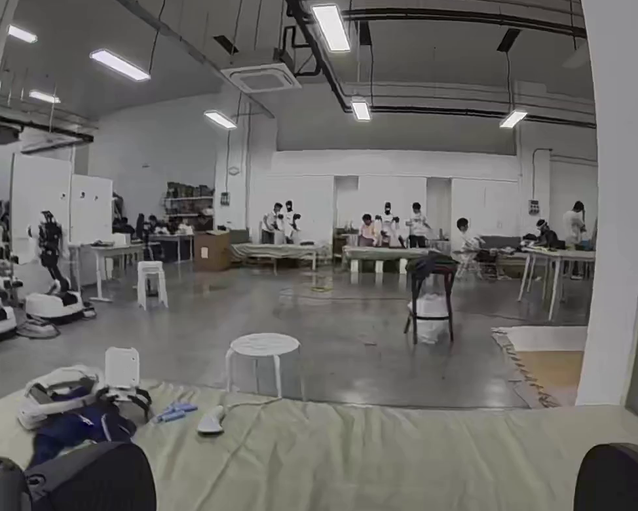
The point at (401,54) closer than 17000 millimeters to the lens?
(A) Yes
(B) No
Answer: (A)
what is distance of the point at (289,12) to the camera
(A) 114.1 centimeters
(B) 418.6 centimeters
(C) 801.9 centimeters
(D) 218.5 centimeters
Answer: (B)
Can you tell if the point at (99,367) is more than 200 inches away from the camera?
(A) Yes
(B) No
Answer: (B)
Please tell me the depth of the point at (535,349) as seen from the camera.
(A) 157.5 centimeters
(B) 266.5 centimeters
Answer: (B)
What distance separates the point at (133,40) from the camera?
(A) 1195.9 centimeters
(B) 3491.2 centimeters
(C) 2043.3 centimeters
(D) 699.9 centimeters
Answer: (D)
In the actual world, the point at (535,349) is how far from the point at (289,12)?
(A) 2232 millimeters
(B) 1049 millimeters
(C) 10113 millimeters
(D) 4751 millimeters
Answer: (D)
